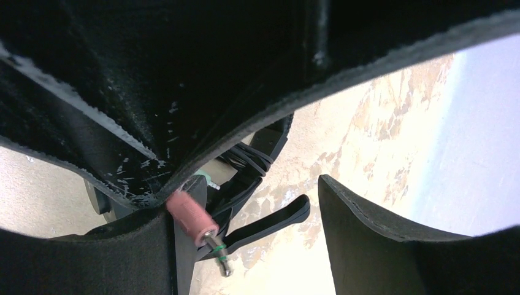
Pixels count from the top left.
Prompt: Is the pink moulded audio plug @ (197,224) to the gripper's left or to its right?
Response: left

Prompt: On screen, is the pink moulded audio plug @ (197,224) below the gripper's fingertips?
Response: yes

